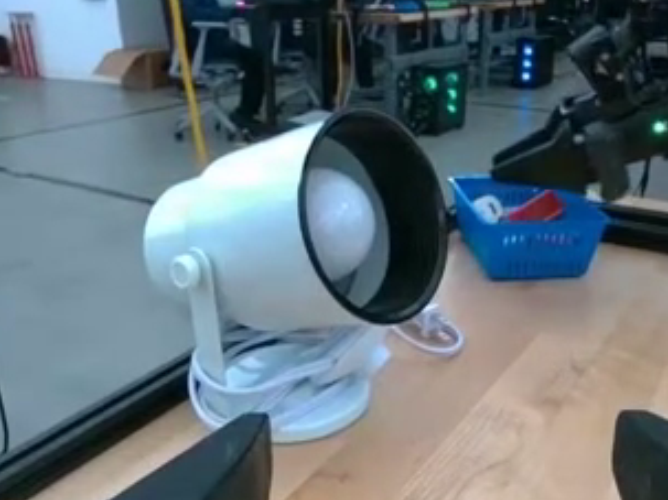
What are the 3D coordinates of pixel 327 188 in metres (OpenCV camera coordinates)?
(-0.003, -0.030, 0.355)

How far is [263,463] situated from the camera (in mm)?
96

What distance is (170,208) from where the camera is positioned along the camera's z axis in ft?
1.30

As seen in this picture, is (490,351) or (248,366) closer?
(248,366)

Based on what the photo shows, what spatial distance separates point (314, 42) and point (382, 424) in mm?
4611

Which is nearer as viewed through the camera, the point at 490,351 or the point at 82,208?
the point at 490,351

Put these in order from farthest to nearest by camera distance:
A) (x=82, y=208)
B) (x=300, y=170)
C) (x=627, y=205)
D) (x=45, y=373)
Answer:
(x=82, y=208) → (x=45, y=373) → (x=627, y=205) → (x=300, y=170)

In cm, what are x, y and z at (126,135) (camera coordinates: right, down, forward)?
(-133.7, -73.4, 479.6)

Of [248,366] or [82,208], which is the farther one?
[82,208]

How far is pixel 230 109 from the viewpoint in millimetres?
4921

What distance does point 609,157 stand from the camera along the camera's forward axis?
51.2 centimetres

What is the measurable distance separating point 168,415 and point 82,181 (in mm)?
3655

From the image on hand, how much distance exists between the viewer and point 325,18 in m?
4.57

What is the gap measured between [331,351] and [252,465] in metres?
0.32

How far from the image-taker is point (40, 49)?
593.0 cm

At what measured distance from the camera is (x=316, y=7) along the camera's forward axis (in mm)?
4467

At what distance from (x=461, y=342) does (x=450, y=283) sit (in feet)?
0.40

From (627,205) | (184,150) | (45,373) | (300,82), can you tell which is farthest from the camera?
(300,82)

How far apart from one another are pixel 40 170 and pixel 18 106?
1.61m

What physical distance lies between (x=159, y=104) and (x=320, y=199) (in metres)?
5.51

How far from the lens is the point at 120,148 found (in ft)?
14.71

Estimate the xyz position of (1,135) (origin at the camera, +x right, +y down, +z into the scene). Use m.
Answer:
(-2.154, -0.734, 4.827)

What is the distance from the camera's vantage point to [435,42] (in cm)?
506.3
